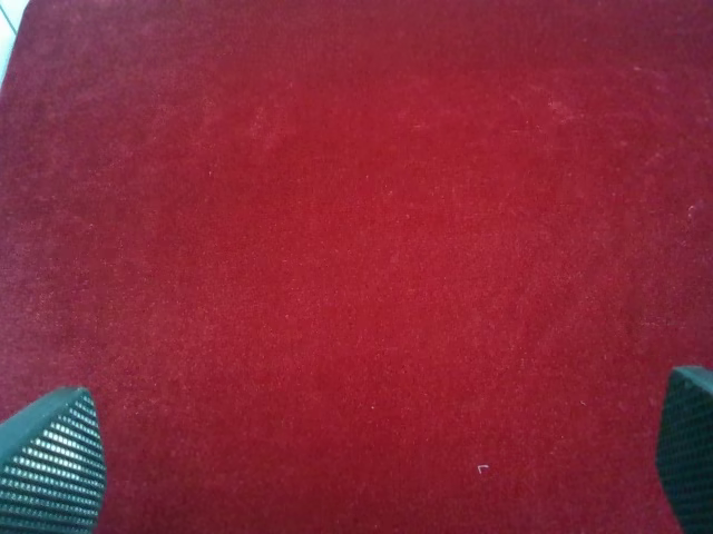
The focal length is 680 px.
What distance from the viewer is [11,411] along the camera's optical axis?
0.389 meters

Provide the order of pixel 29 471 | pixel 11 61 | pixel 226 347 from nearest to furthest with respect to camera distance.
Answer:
1. pixel 29 471
2. pixel 226 347
3. pixel 11 61

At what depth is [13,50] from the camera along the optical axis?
560 millimetres

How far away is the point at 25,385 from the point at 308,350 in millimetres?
164

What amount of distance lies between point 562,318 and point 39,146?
384 mm

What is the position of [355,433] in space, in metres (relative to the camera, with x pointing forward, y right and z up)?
(0.369, -0.002, -0.089)

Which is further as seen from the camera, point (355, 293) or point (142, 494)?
point (355, 293)

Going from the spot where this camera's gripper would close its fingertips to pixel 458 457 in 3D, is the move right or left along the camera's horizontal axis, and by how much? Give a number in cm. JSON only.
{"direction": "right", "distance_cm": 4.8}

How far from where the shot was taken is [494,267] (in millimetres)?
420

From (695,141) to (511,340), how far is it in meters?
0.202

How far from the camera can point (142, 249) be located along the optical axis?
0.444m

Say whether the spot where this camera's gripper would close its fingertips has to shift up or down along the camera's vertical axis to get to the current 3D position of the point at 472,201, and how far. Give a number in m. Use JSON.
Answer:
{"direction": "up", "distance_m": 0.072}

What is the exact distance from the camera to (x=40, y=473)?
0.099 meters

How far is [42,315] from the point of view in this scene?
42.2 centimetres

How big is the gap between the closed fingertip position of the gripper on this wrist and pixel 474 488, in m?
0.250

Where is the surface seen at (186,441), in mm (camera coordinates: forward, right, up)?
(373, -94, -94)

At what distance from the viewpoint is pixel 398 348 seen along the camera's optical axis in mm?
394

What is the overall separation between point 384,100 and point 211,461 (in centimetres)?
28.4

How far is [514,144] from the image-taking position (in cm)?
47.3

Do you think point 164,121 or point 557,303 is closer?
point 557,303

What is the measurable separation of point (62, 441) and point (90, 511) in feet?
0.057

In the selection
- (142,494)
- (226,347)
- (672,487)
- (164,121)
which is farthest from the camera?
(164,121)

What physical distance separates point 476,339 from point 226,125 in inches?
9.66

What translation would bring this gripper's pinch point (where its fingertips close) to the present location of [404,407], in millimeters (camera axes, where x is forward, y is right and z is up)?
(255, 21, -49)

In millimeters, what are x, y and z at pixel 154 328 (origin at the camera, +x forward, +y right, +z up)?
(412, -124, -36)

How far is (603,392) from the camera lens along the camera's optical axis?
0.372 meters
